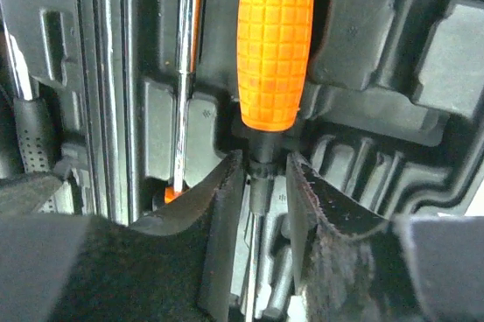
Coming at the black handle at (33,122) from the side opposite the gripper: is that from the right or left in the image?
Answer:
left
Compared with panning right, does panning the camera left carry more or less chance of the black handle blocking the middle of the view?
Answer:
more
